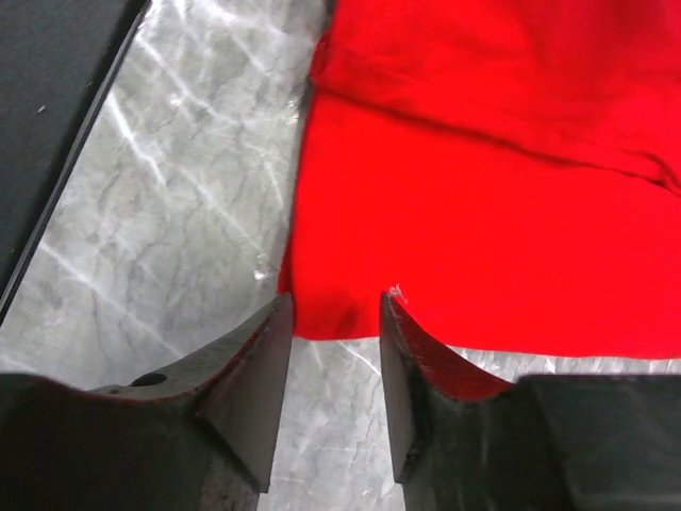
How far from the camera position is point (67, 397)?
38 mm

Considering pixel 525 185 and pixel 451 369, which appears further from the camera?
pixel 525 185

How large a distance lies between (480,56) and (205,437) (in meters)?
0.167

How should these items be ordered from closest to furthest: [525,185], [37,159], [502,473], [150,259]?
[502,473], [37,159], [150,259], [525,185]

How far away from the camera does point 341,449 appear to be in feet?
0.676

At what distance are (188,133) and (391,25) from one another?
0.269ft

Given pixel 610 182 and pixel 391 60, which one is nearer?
pixel 391 60

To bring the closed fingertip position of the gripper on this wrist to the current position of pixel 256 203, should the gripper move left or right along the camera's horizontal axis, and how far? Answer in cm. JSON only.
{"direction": "left", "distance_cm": 3.0}

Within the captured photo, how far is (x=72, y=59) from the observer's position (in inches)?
5.01

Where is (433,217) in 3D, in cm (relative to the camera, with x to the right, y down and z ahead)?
(3.7, -1.5, 18.1)

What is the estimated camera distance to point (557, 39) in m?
0.180

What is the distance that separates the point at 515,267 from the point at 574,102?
80mm

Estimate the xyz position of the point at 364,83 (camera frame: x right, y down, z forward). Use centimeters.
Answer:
(0.6, -6.1, 15.1)

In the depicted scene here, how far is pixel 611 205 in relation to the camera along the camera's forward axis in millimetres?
212

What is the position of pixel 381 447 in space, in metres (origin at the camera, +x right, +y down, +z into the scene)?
(0.017, 0.101, 0.216)

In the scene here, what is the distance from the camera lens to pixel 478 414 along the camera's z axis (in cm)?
4.3

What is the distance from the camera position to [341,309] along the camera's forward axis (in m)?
0.178

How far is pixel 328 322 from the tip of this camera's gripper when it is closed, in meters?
0.031

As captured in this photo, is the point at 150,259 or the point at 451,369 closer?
the point at 451,369

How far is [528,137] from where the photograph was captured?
0.187 metres

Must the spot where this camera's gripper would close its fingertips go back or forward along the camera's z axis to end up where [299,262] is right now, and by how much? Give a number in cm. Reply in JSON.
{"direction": "forward", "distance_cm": 1.8}

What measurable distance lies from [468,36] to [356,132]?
0.058 metres

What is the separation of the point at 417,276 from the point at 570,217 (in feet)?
0.288

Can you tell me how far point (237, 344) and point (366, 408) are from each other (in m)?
0.126

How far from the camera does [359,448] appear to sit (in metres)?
0.210

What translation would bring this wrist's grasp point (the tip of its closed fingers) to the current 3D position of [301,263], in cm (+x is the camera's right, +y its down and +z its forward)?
(-1.4, -1.4, 1.9)

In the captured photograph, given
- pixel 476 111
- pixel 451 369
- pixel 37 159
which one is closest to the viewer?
pixel 451 369
